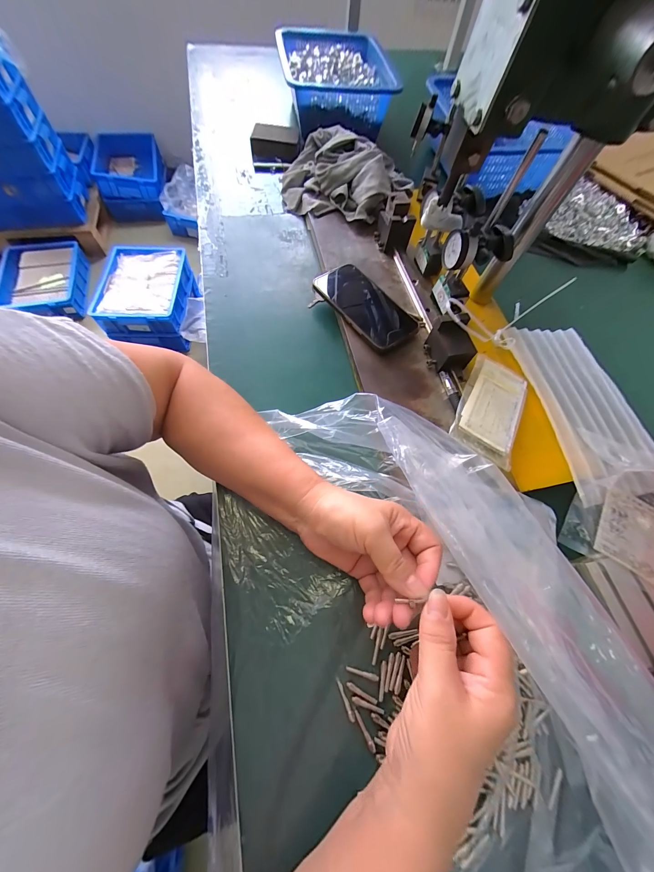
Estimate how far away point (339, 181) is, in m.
0.492
